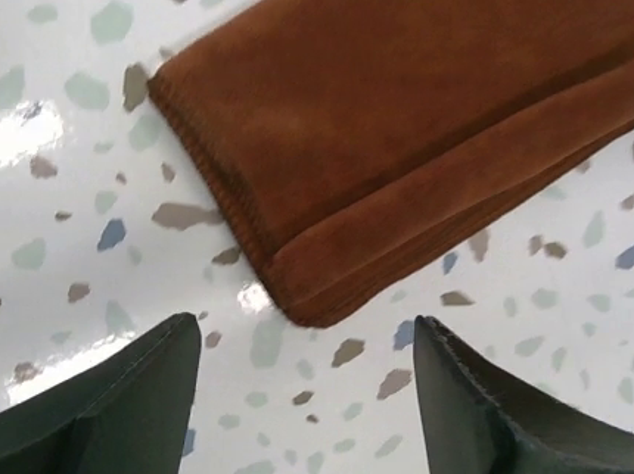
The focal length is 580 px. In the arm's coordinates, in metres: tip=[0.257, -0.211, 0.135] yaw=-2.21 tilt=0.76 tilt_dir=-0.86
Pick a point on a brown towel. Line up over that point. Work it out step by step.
Brown towel: pixel (392, 100)
Where the gripper would land: (261, 259)
Offset right in the image ≈ 0.059 m
Offset up in the image ≈ 0.072 m
Image right, in the arm's axes = (cos(yaw), sin(yaw)) = (cos(-2.21), sin(-2.21)) = (-0.597, -0.803)
Image up, in the arm's axes = (-sin(yaw), cos(yaw)) = (0.803, -0.597)
Move = offset right · image right + offset up · image up = 0.059 · (-0.597, -0.803) + 0.072 · (0.803, -0.597) = (0.023, -0.090) m
Target = tip + move = (0.257, -0.211) + (0.023, -0.090) = (0.280, -0.301) m
Distance to move = √(0.023² + (-0.090)²) = 0.093 m
Already lined up (within 0.02 m)? 0.093 ≥ 0.02, so no
